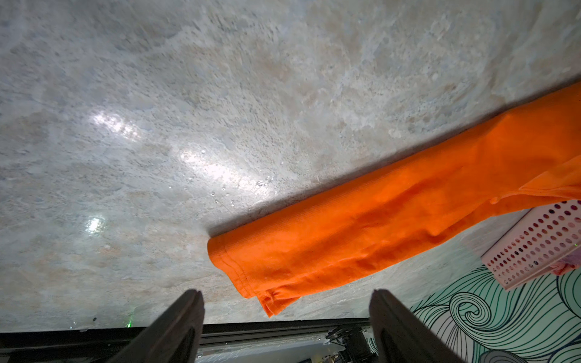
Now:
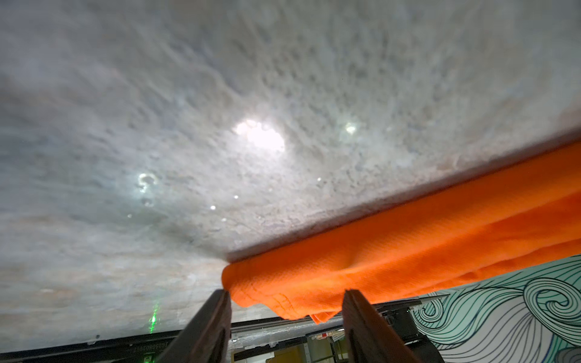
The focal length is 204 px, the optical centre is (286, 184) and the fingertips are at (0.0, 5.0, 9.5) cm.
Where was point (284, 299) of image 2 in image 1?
[242, 272]
